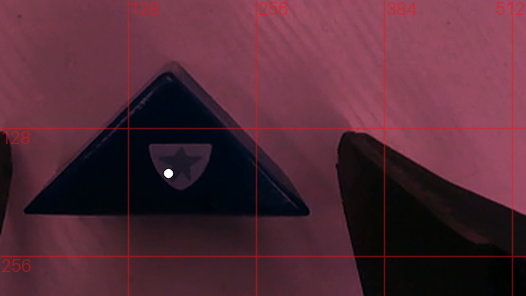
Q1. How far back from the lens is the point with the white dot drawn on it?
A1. 12.2 cm

